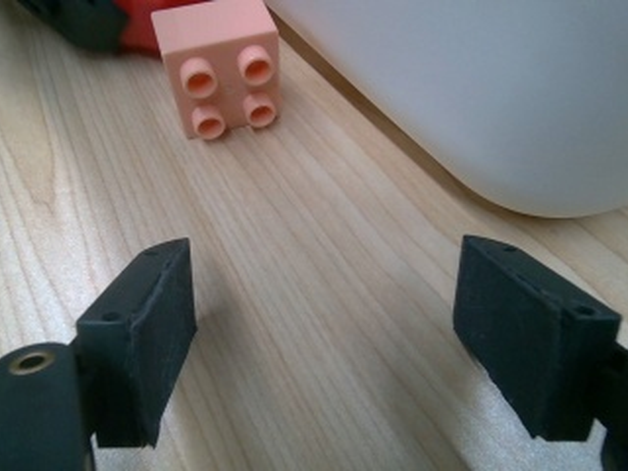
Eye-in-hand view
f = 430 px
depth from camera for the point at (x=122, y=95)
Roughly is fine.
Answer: 14cm from the camera.
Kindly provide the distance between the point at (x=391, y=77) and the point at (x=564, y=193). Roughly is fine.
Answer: It comes to 5cm.
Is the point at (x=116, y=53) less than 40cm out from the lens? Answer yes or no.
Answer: yes
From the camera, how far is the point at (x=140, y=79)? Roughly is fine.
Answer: 15cm from the camera.
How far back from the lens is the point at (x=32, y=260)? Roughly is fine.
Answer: Around 11cm.
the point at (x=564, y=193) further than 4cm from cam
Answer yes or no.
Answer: yes
